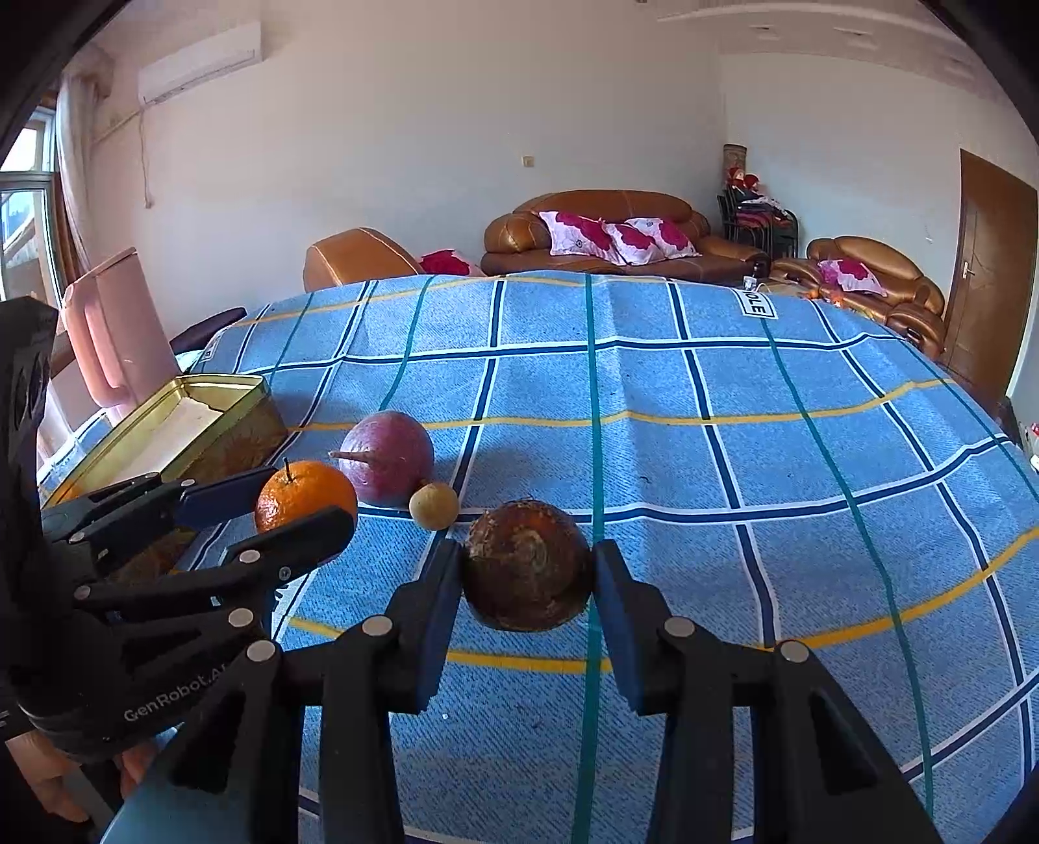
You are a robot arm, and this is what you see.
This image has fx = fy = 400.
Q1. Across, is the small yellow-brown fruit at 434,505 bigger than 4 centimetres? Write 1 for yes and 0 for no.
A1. 0

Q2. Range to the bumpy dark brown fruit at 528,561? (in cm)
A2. 11 centimetres

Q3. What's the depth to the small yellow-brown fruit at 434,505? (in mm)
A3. 187 millimetres

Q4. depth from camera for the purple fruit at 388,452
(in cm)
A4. 18 centimetres

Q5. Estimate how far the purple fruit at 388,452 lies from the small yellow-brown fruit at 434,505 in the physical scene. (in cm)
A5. 3 centimetres

